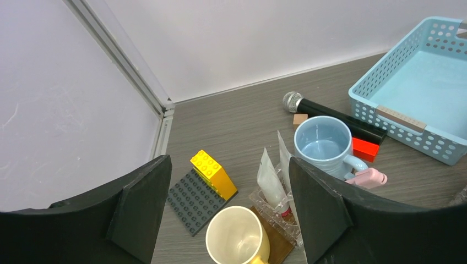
Q1. Forward gap along the approach axis between gripper tips and the yellow mug at 237,240? (Unit: centimetres) Use a full sentence.
A1. The remaining forward travel before the fingers are even with the yellow mug at 237,240 is 3.5 cm.

Q2. Would the gripper have to move left or right to meet the yellow mug at 237,240? Use a full sentence.
A2. In this image, the yellow mug at 237,240 sits on the gripper's right.

Q3. Figure out whether the light blue mug at 323,136 lies left or right of the hand. Use a full sentence.
A3. In the photo, the light blue mug at 323,136 is found to the right of the gripper.

Q4. Distance of the light blue mug at 323,136 from the lens? (Unit: centimetres) Use a full sentence.
A4. From the viewpoint of this photo, the light blue mug at 323,136 is 44.8 cm away.

